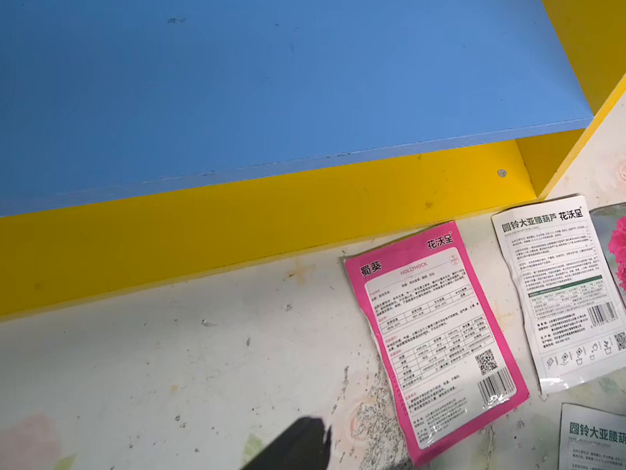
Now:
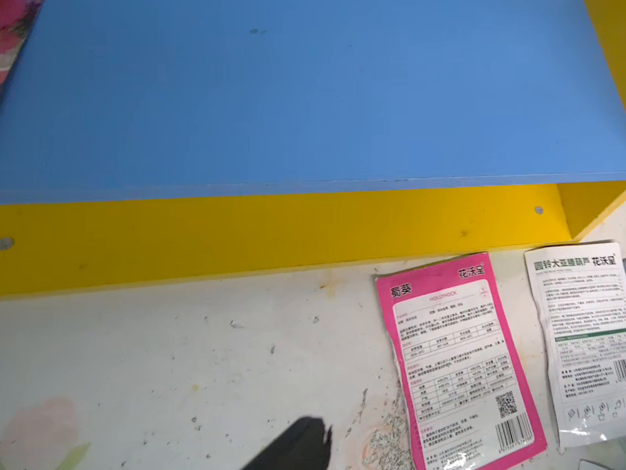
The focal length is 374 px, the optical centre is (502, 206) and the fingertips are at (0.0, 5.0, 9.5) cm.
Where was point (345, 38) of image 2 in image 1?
[272, 18]
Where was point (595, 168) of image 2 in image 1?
[542, 119]
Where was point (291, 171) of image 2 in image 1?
[227, 158]
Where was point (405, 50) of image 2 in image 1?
[337, 24]
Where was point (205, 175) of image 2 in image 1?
[136, 172]
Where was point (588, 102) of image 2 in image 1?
[531, 56]
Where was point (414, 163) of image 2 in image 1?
[354, 136]
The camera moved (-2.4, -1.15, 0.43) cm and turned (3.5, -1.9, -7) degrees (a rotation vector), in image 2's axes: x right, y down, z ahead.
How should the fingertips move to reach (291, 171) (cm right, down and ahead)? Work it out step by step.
Same point in image 1: (227, 158)
Lens distortion: small
Without the rotation = (227, 158) rotated by (-3.5, 1.9, 7) degrees = (254, 151)
Shift in x = 254 - 291 = -37 px
Pixels from centre = 254 - 502 = -248 px
Depth = (focal length × move right - pixels from centre × move ahead) / shift = (374 × (-2.4) - (-248) × 0.43) / (-37) = (-897.6 - (-106.64)) / (-37) = -790.96 / (-37) = 21.4 cm
Right of the camera = (x - centre x) × depth / focal length = (291 - 502) × 21.4 / 374 = -12.1 cm
Down from the camera = (y - centre y) × depth / focal length = (171 - 206) × 21.4 / 374 = -2.0 cm
From the fingertips = (right, down, depth) - fingertips = (-12.1, -2.0, 21.4) - (0.0, 5.0, 9.5) = (-12.1, -7.0, 11.9) cm
Between the fingers? no
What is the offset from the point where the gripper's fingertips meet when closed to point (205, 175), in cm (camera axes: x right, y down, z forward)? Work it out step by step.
Same point in image 1: (136, 172)
Lens distortion: small
Without the rotation = (136, 172) rotated by (-3.5, 1.9, 7) degrees = (167, 154)
Shift in x = 167 - 205 = -38 px
Pixels from centre = 167 - 502 = -335 px
Depth = (focal length × move right - pixels from centre × move ahead) / shift = (374 × (-2.4) - (-335) × 0.43) / (-38) = (-897.6 - (-144.05)) / (-38) = -753.55 / (-38) = 19.8 cm
Right of the camera = (x - centre x) × depth / focal length = (205 - 502) × 19.8 / 374 = -15.7 cm
Down from the camera = (y - centre y) × depth / focal length = (175 - 206) × 19.8 / 374 = -1.6 cm
From the fingertips = (right, down, depth) - fingertips = (-15.7, -1.6, 19.8) - (0.0, 5.0, 9.5) = (-15.7, -6.6, 10.3) cm
Between the fingers? no
